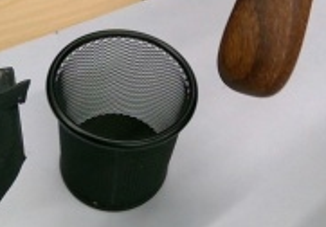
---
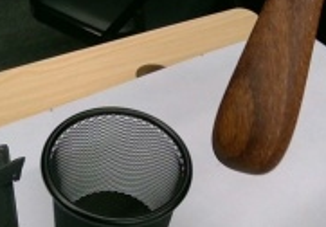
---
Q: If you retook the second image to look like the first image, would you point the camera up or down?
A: Down
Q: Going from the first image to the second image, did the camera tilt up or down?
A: Up
